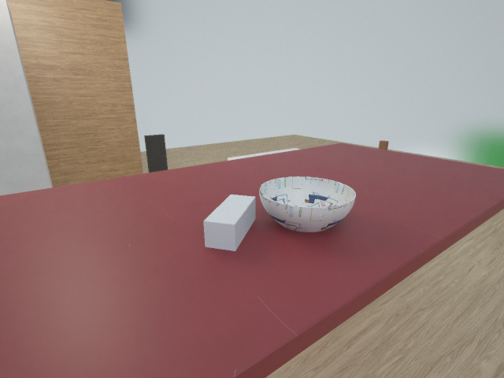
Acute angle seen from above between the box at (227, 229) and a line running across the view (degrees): 75
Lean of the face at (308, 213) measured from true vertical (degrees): 11
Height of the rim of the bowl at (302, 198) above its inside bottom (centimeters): 5.7
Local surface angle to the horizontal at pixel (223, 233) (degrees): 90
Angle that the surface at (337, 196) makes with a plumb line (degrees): 26
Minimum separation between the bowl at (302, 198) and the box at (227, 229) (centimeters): 0.8
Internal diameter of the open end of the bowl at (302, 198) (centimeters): 16.8
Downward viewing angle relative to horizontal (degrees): 19
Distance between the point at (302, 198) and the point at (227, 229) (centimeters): 22.9
